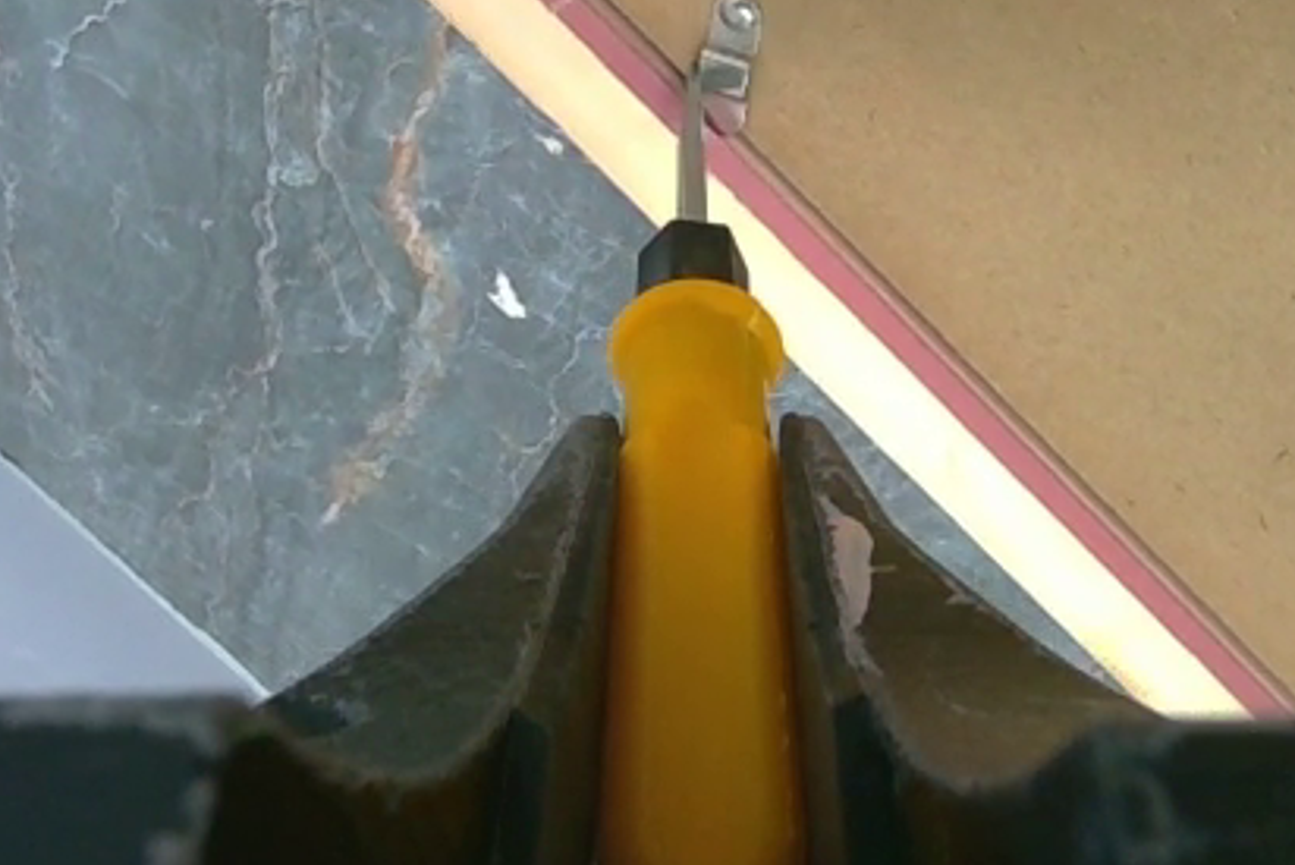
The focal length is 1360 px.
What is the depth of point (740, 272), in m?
0.157
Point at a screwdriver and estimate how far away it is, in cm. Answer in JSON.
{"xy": [696, 778], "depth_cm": 9.3}
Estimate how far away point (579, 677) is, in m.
0.083
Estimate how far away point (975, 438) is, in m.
0.213
